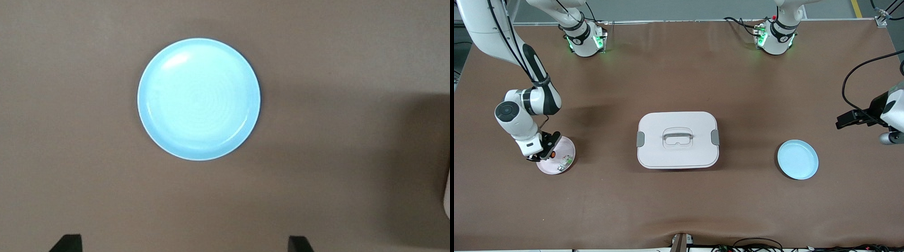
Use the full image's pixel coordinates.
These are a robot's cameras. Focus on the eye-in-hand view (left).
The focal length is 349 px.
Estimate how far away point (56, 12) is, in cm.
52.6
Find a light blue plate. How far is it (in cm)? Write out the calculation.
Position in the image: (198, 99)
Edges: (143, 72), (253, 126)
Span in pixels = sqrt((253 - 143)^2 + (126 - 72)^2) = 123 px
Real span: about 18.6 cm
Depth = focal length * real span / span in pixels = 349 * 18.6 / 123 = 52.8 cm
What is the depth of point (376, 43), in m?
0.523
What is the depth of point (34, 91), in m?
0.547
